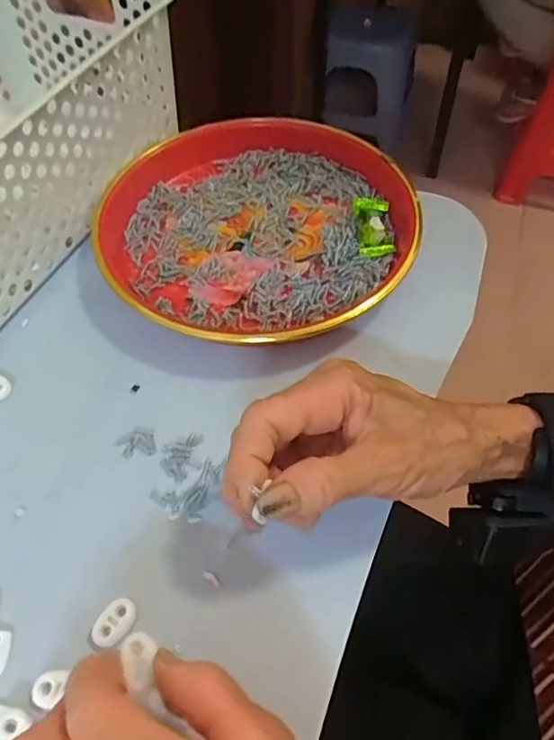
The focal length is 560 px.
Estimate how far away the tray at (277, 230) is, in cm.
39.5
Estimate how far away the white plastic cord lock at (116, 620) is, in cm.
25.7
